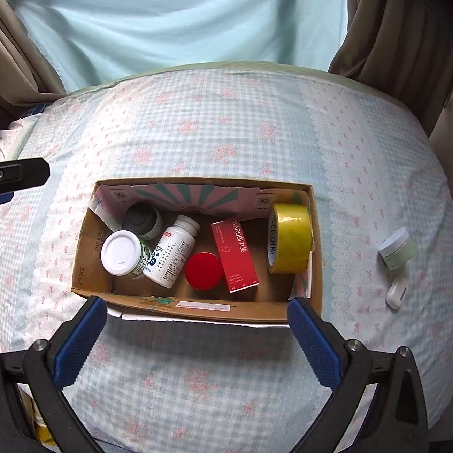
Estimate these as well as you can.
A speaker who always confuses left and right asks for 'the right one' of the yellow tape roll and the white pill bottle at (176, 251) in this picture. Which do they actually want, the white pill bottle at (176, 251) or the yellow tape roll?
The white pill bottle
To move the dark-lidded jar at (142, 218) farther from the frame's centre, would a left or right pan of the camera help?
Right
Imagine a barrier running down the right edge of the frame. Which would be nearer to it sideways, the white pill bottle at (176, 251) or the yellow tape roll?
The yellow tape roll
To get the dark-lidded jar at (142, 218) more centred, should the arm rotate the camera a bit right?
No
